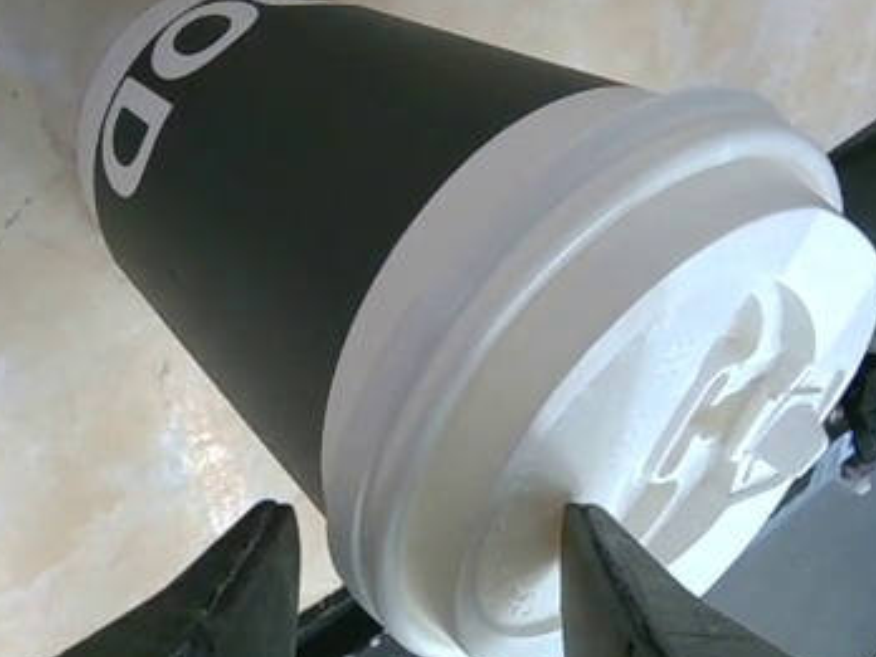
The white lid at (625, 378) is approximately 77 mm in width.
